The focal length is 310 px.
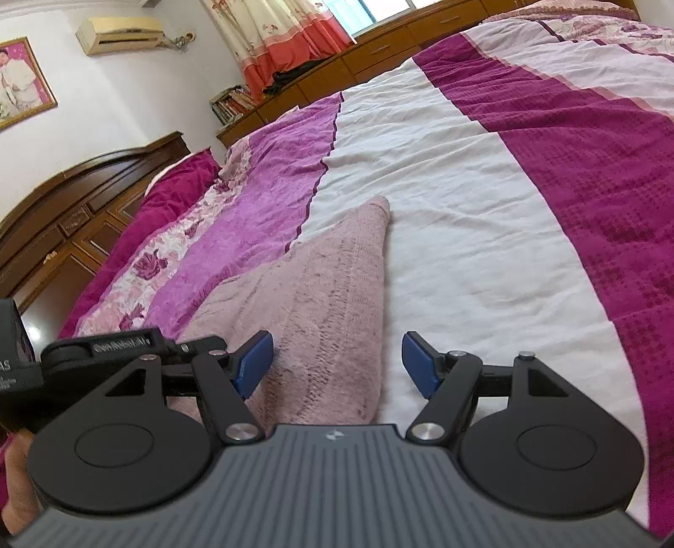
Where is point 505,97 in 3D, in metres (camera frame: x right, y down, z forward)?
(0.270, -0.263, 0.399)

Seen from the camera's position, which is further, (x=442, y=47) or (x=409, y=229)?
(x=442, y=47)

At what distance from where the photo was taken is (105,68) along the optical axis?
139.3 centimetres

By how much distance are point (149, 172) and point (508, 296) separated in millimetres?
1936

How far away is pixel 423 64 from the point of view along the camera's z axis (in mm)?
803

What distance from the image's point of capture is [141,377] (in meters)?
0.077

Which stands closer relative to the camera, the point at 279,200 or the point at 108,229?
the point at 279,200

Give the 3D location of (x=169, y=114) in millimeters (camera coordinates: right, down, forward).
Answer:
(-1253, -1103, 1928)

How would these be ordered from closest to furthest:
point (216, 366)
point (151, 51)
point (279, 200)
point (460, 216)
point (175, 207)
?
point (216, 366)
point (460, 216)
point (279, 200)
point (175, 207)
point (151, 51)

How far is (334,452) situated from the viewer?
0.051m

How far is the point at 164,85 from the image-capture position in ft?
6.381

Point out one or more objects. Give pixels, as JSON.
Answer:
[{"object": "dark wooden headboard", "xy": [63, 202]}]

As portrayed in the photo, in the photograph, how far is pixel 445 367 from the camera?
96 millimetres

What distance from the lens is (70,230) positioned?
3.368ft

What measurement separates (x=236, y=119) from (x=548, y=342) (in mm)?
2773

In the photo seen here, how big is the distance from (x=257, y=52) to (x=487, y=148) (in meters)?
2.523

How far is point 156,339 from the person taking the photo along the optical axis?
170 mm

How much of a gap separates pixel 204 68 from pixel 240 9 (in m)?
0.694
